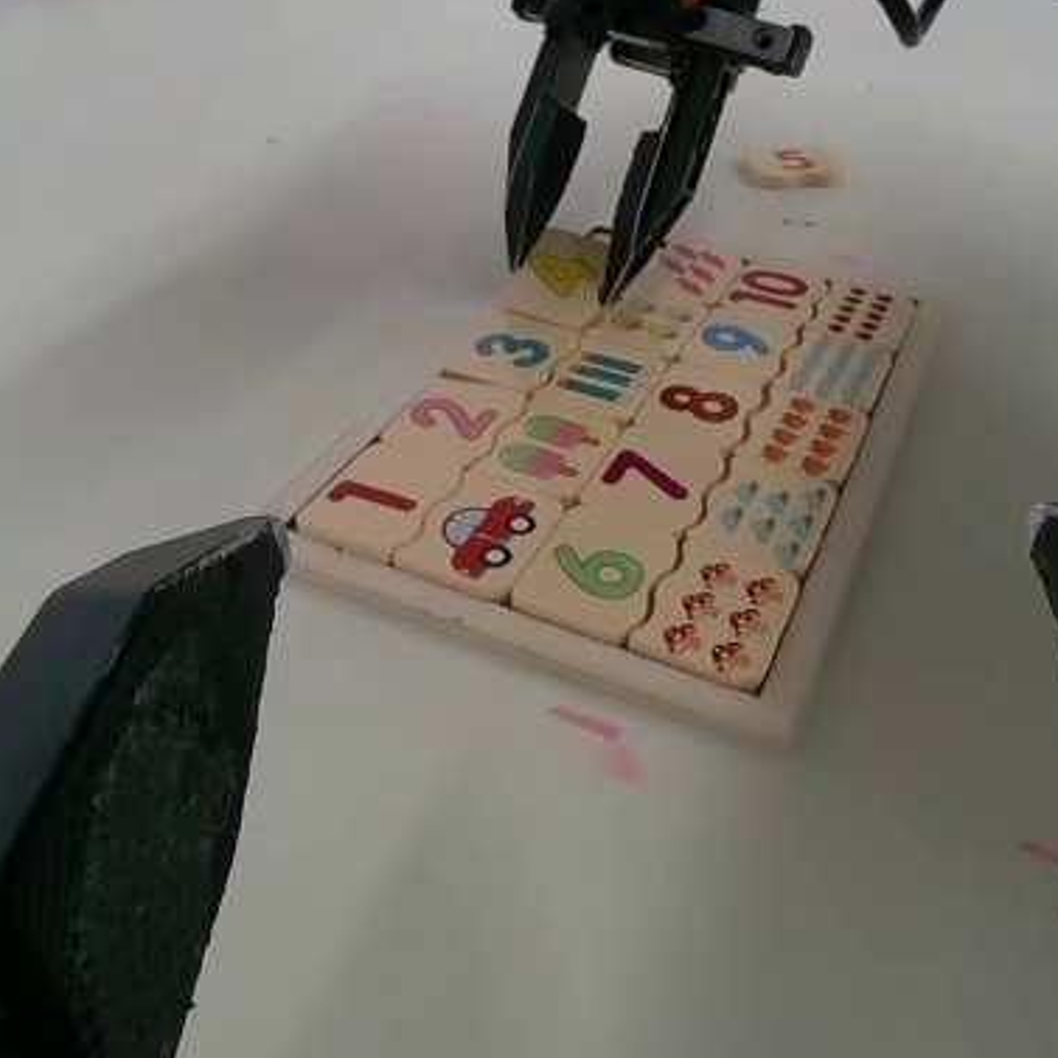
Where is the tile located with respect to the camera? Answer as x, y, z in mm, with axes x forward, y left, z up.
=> (241, -7, -31)
